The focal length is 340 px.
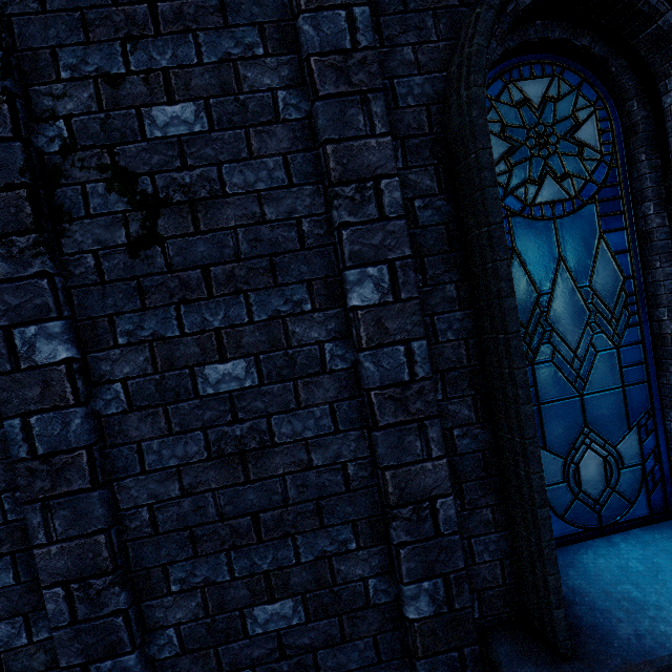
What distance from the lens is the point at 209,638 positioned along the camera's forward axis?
6.65 ft

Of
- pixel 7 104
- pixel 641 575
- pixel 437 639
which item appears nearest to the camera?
pixel 7 104

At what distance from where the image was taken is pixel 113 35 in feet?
6.16

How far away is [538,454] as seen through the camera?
1.87 metres

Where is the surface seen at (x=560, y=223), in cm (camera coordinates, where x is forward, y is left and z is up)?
(255, -170, 86)

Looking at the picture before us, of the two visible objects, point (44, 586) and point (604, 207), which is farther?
point (604, 207)

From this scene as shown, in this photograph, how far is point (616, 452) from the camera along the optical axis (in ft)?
8.69

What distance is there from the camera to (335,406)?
2.05 m

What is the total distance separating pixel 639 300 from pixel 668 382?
667mm

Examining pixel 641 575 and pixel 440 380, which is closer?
pixel 440 380

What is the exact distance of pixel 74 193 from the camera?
6.19 feet

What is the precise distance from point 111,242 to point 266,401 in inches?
49.9

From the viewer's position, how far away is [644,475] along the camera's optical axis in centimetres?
267

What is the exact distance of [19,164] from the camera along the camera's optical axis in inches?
70.8

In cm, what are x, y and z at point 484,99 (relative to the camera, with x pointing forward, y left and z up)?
(178, -79, 125)

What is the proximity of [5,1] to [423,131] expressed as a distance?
7.90 feet

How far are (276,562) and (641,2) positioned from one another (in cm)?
412

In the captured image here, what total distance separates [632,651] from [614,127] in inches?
137

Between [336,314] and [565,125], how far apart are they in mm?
2310

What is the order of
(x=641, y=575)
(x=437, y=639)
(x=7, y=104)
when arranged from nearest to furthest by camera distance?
(x=7, y=104)
(x=437, y=639)
(x=641, y=575)

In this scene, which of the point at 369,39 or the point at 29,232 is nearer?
the point at 29,232

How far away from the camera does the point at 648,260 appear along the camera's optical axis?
2578mm

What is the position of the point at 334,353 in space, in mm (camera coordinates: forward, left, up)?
(2037, 10, -105)
